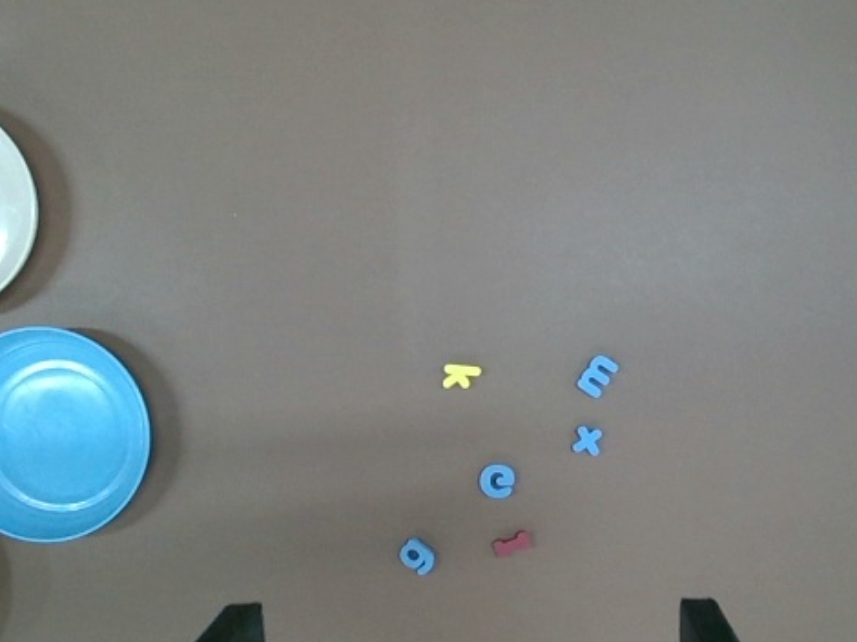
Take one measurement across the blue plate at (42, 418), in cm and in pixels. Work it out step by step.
Real size ≈ 19.6 cm
Edges: (42, 329), (42, 540)
Size in pixels = 540 − 329 = 211 px
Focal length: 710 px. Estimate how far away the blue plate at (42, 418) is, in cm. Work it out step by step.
Distance from the camera = focal length × real size / size in pixels = 710 × 19.6 / 211 = 66.0 cm
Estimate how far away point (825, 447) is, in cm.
65.2
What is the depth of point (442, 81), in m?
0.64
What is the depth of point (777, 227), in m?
0.64
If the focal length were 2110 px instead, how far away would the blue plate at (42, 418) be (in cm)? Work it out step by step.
Distance from the camera = focal length × real size / size in pixels = 2110 × 19.6 / 211 = 196.0 cm
